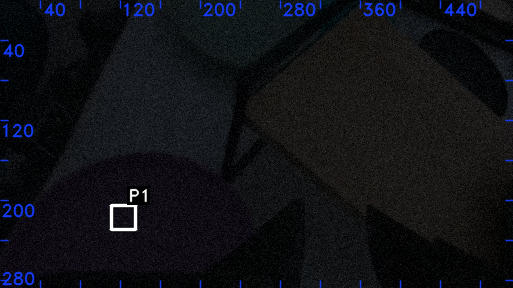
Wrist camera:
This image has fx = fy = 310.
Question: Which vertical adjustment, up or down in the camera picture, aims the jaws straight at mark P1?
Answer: down

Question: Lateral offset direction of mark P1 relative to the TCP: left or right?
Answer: left

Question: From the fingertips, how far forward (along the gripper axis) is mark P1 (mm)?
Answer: 146mm

